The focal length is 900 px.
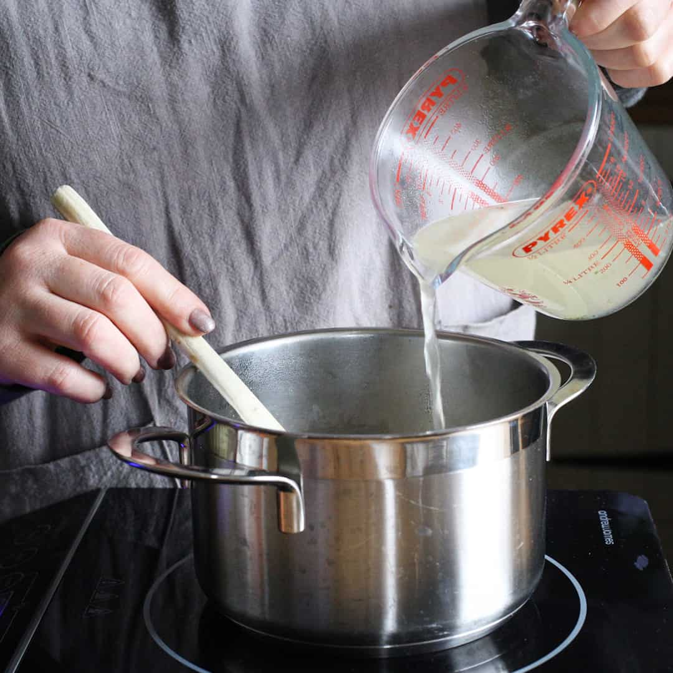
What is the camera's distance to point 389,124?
67cm

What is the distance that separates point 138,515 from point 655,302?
1050 mm

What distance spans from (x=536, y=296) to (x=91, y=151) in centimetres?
42

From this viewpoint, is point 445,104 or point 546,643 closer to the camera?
point 546,643

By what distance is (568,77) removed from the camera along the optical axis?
61 centimetres

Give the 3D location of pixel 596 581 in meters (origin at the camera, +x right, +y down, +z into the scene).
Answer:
(0.18, 0.17, 0.62)

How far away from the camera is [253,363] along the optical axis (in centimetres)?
69

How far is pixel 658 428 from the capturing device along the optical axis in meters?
1.58

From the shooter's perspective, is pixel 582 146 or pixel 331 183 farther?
pixel 331 183

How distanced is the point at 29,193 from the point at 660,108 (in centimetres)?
102

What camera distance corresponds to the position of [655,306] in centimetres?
152

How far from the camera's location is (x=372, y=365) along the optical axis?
724 millimetres

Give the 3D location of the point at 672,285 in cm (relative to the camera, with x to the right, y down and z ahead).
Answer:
(56, -8, 150)

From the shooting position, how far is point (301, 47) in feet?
2.68

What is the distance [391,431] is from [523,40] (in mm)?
331

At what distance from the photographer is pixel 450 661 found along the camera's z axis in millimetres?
540

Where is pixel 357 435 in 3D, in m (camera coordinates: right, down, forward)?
(0.01, 0.05, 0.47)

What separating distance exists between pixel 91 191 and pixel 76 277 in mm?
214

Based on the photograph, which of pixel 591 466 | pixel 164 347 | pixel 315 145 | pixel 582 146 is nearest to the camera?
pixel 582 146

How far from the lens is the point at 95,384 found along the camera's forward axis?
0.66m

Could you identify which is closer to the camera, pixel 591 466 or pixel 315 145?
pixel 315 145

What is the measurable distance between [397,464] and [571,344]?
1.11 metres

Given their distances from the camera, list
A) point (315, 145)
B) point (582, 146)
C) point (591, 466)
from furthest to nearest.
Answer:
1. point (591, 466)
2. point (315, 145)
3. point (582, 146)
